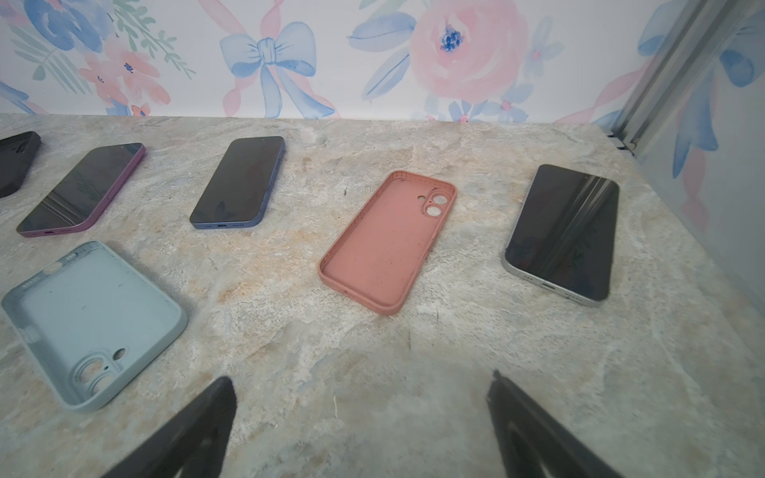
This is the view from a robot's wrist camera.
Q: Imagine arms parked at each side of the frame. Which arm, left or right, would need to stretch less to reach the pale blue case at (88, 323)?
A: left
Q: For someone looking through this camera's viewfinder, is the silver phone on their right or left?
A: right
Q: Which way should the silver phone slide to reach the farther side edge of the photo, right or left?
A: left
